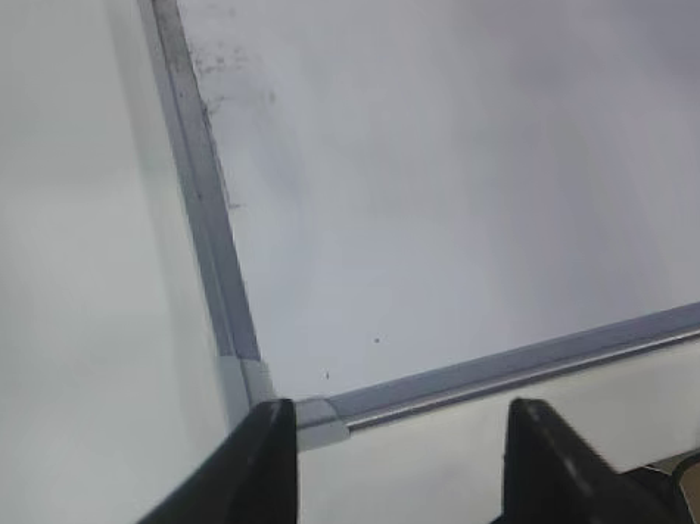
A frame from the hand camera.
> What's the camera depth reading for the point at (49, 436)?
A: 6 inches
B: 12 inches
B
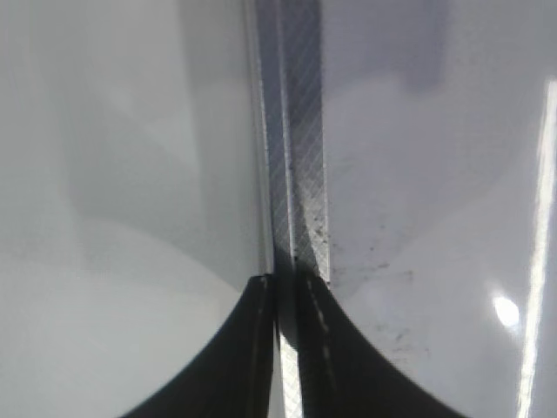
> What's the camera depth reading for the point at (502, 152)?
A: 5 inches
B: 3 inches
A
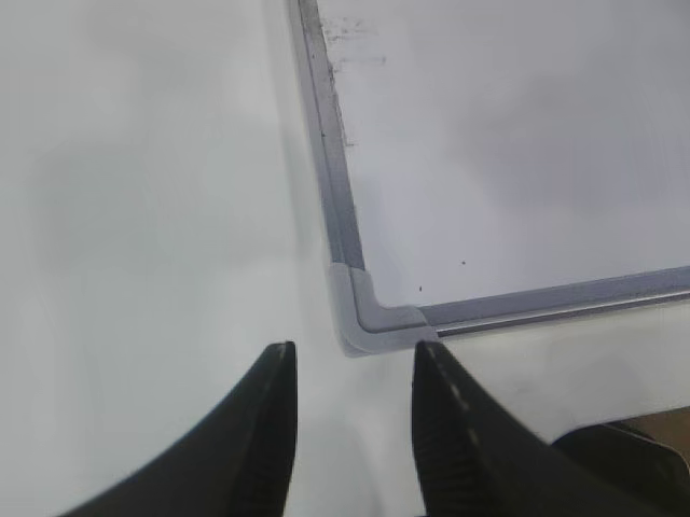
> What's the camera depth reading for the point at (360, 107)?
A: 9 inches
B: 6 inches
C: 12 inches
D: 17 inches
C
